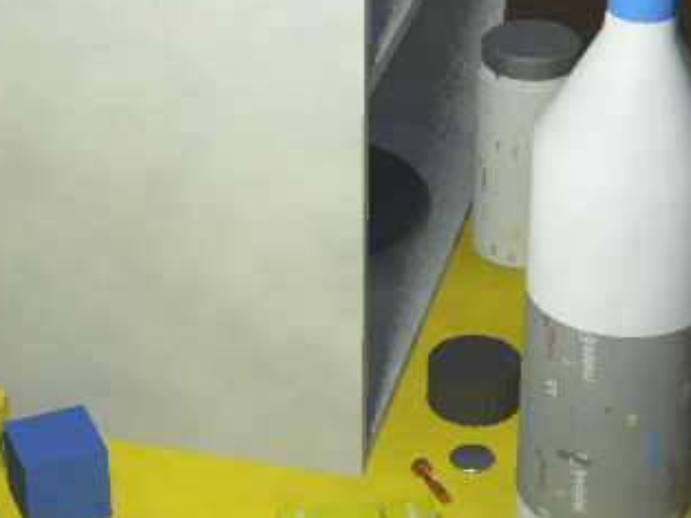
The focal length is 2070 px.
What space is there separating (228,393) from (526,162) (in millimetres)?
253

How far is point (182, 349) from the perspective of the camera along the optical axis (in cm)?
107.6

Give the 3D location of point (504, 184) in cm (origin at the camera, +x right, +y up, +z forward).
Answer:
(9.5, 4.5, 123.4)

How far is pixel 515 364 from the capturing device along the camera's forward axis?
1133mm

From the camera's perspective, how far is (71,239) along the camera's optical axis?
105.8 cm

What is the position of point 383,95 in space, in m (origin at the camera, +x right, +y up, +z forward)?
(0.026, 0.111, 1.406)

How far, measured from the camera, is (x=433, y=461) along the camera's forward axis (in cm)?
110.2

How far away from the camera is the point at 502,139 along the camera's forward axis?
1.220 metres

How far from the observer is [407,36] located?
137.9 cm

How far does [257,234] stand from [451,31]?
38.5 centimetres

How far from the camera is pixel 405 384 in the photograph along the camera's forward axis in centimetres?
116.3

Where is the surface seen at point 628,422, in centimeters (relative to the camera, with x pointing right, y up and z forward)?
(12.9, -7.5, 94.6)

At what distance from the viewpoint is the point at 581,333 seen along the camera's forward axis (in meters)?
0.928

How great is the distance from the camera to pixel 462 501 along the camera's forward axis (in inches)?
42.22
